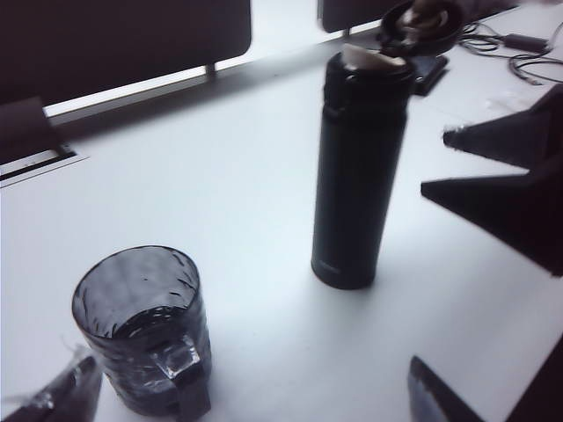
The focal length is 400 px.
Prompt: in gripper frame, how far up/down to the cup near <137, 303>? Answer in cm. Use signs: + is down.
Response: 13.4

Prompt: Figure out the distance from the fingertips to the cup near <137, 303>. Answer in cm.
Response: 24.4

